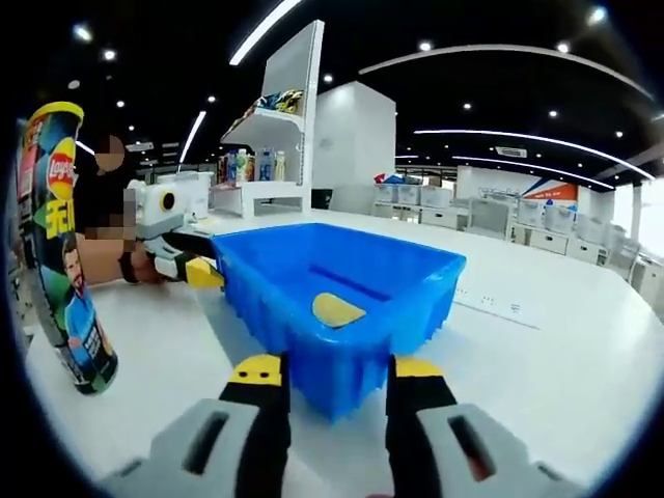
* **farther item, the spot at pixel (446, 175) vs the spot at pixel (263, 379):** spot at pixel (446, 175)
* **more distant of the spot at pixel (301, 330) / the spot at pixel (386, 136):** spot at pixel (386, 136)
* **3D dist the spot at pixel (301, 330) to the spot at pixel (386, 136) (centimeters):** 355
* **the spot at pixel (194, 360) observed depth (centimeters):** 13
* **measured distance the spot at pixel (387, 206) to the spot at pixel (194, 360) (centimeters):** 263
* **the spot at pixel (263, 379) → the spot at pixel (446, 175) length (centimeters):** 603
* **viewer distance to the spot at pixel (387, 206) (centimeters):** 260
